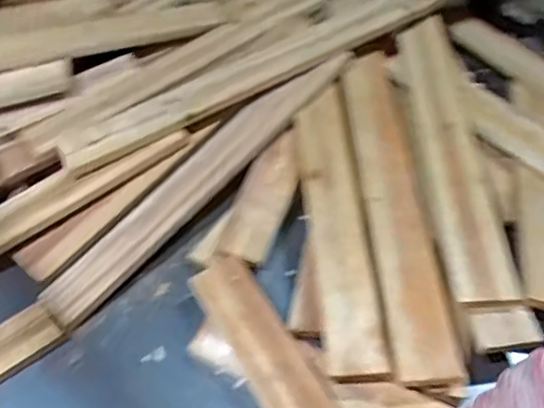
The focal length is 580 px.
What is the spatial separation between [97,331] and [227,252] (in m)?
0.175

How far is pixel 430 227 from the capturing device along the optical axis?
65.4 centimetres

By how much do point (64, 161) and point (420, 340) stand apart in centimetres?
46.9

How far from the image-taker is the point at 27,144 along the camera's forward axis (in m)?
0.754

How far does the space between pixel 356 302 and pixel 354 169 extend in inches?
7.25

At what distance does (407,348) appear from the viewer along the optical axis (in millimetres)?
561

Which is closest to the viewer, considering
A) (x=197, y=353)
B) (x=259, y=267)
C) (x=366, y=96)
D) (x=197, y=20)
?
(x=197, y=353)

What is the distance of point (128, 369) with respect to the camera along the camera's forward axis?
62.1 centimetres

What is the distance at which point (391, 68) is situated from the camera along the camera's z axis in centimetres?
82.2

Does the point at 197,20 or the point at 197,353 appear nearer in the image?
the point at 197,353

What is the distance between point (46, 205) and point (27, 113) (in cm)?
16.6

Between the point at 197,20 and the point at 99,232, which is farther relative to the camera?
the point at 197,20

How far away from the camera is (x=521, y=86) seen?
87.1cm

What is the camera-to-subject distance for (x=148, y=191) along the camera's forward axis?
0.739 m

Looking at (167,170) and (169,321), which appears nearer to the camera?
(169,321)

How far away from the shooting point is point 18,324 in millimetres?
651

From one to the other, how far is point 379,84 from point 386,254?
11.05 inches

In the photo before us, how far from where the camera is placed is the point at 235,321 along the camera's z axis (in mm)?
611

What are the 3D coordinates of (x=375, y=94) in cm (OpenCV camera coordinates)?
(14.0, -14.9, 78.2)

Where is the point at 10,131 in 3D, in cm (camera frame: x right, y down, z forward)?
(-36.0, -9.9, 79.2)

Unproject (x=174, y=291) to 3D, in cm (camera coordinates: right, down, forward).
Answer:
(-11.3, 10.2, 67.0)

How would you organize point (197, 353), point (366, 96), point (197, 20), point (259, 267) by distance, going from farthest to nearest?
1. point (197, 20)
2. point (366, 96)
3. point (259, 267)
4. point (197, 353)

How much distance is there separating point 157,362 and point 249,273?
138 mm
